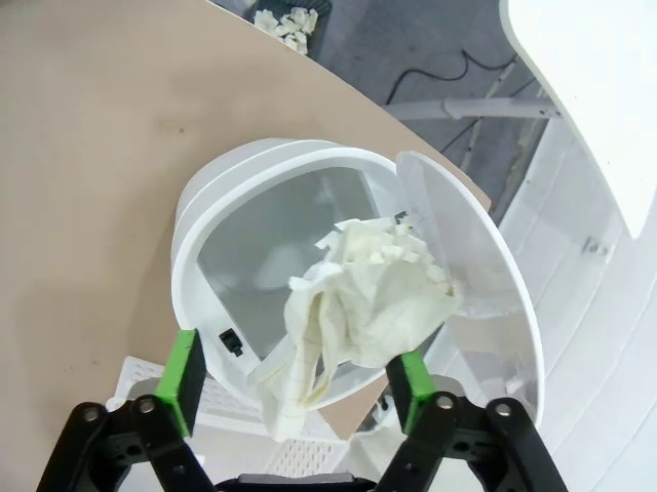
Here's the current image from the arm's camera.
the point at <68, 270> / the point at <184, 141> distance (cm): 13.5
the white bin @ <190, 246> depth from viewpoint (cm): 14.4
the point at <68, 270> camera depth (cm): 24.1
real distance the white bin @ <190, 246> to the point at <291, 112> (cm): 16.7
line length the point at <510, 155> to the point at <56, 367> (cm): 175.5
